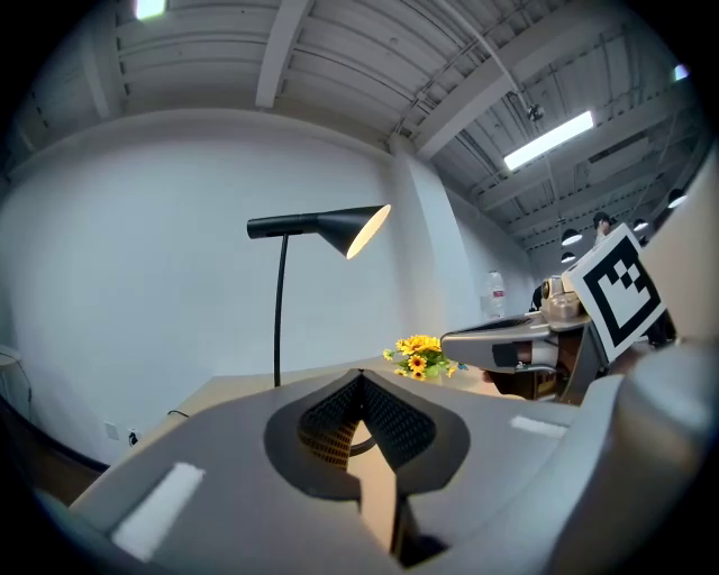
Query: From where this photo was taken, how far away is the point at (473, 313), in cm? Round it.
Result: 126
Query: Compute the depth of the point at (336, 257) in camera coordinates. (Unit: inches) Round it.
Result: 41
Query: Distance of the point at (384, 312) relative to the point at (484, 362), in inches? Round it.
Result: 40
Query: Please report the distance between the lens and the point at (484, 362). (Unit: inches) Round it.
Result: 5
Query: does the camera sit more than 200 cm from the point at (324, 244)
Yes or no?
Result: No.
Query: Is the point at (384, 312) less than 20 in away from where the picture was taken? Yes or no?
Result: No.
